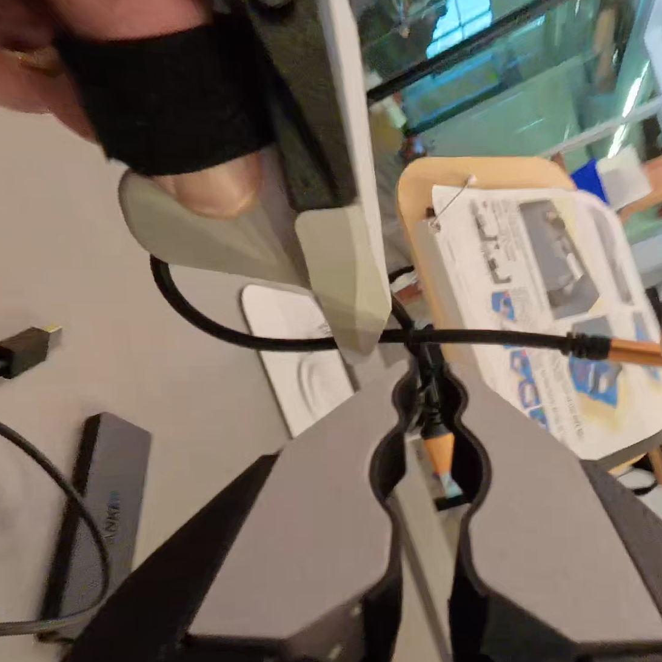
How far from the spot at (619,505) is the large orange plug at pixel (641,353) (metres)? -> It comes to 0.069 metres.
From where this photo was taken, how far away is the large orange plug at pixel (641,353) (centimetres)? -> Around 12.5 centimetres.
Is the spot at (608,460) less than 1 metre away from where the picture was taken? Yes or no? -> Yes
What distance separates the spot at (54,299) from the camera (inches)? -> 11.7 inches from the camera.
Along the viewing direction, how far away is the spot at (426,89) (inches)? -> Roughly 202.6 inches.
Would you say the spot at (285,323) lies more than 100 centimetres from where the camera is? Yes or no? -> No
